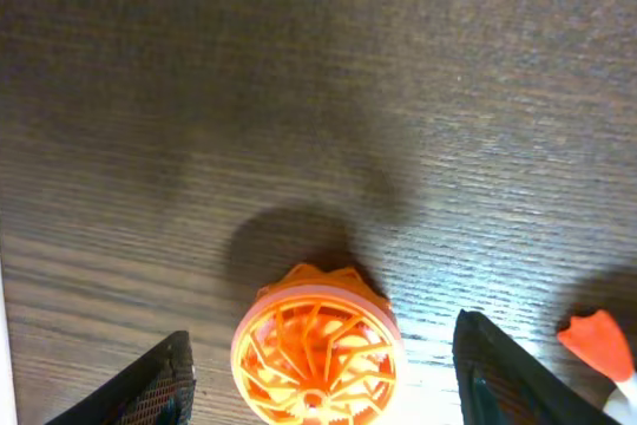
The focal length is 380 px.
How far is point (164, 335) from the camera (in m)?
0.142
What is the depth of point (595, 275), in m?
0.119
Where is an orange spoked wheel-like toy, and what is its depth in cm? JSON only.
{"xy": [315, 350], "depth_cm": 10.8}
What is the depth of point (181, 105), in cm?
11.8
